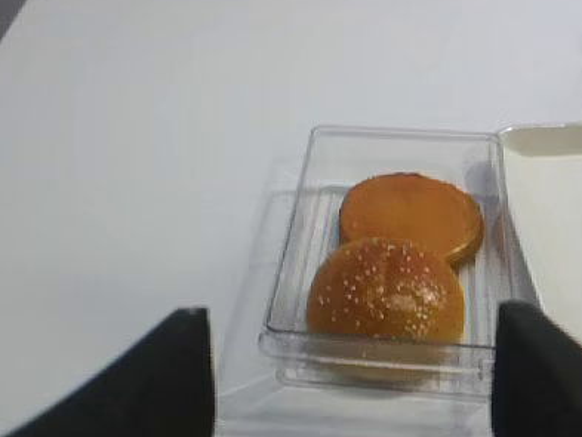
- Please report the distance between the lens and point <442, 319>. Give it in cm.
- about 39.1 cm
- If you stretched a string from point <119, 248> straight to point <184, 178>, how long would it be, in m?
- about 0.081 m
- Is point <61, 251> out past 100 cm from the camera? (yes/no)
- no
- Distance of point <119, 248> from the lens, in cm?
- about 50.4 cm
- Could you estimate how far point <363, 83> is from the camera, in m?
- about 0.635 m
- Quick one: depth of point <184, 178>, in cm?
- about 55.6 cm
